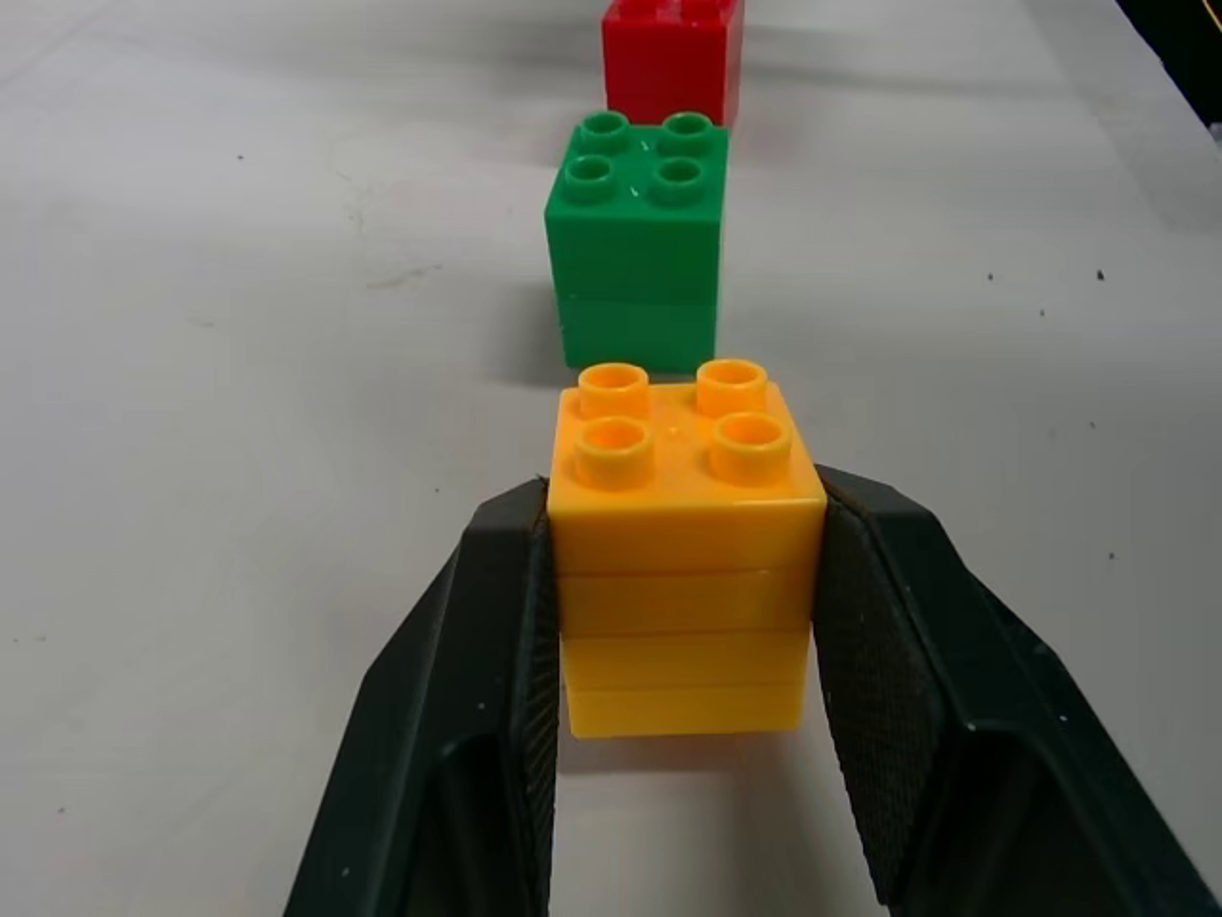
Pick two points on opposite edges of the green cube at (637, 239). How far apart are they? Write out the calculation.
Real span ≈ 2.9 cm
Opposite edges: (549, 236), (719, 243)
Span in pixels = √((719 - 549)² + (243 - 236)²) = 170 px
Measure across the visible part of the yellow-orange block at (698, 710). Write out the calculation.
Real span ≈ 3.2 cm
Opposite edges: (570, 714), (801, 708)
Span in pixels = √((801 - 570)² + (714 - 708)²) = 231 px
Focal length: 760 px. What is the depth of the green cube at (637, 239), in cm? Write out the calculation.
Distance = focal length × real span / span in pixels = 760 × 2.9 / 170 = 13.0 cm
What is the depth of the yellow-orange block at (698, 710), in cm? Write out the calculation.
Distance = focal length × real span / span in pixels = 760 × 3.2 / 231 = 10.5 cm
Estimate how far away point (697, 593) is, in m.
0.09
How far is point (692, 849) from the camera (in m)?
0.09
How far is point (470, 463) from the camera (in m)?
0.14
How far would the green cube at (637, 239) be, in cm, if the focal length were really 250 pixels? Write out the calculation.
Distance = focal length × real span / span in pixels = 250 × 2.9 / 170 = 4.3 cm
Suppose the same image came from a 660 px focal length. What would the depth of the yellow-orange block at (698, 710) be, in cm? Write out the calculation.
Distance = focal length × real span / span in pixels = 660 × 3.2 / 231 = 9.1 cm
